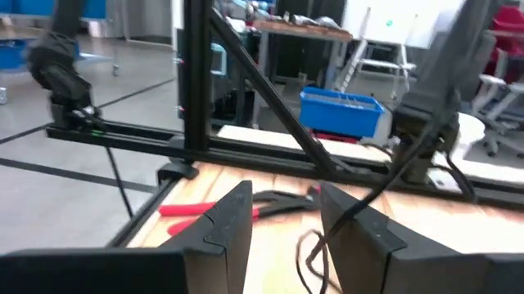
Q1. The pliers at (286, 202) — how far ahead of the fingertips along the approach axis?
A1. Around 20.8 cm forward.

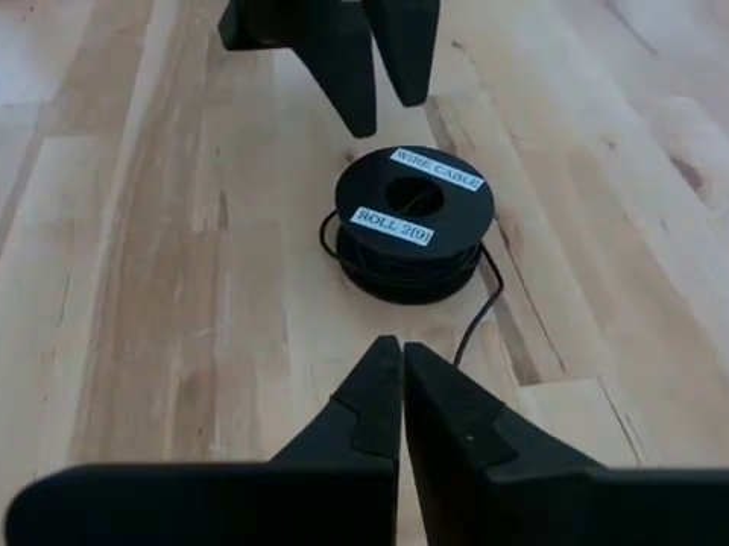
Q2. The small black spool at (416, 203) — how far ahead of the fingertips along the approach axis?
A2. Around 11.4 cm forward.

